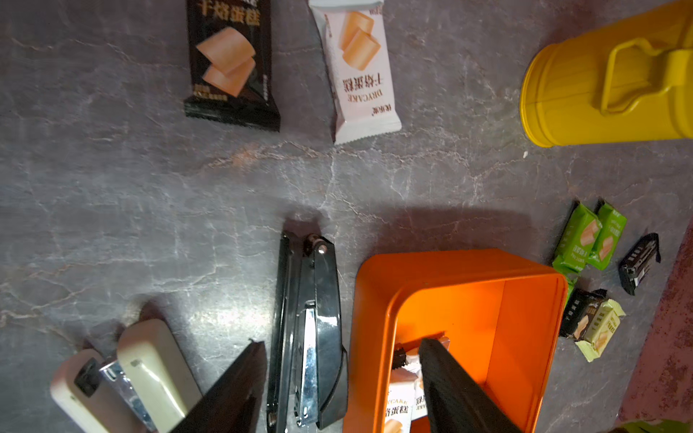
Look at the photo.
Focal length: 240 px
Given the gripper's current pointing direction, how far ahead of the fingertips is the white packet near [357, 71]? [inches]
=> Estimated 4.9 inches.
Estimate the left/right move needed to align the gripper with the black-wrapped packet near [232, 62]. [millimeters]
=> 63 millimeters left to line up with the black-wrapped packet near [232, 62].
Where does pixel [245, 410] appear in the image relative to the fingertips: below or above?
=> Pixel [245, 410] appears below the fingertips in the image.
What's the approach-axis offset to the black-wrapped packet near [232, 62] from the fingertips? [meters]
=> Approximately 0.098 meters.
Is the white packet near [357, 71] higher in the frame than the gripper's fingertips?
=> Yes.
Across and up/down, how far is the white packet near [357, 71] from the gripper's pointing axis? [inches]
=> The in-plane displacement from the gripper axis to the white packet near [357, 71] amounts to 0.4 inches right and 3.7 inches up.
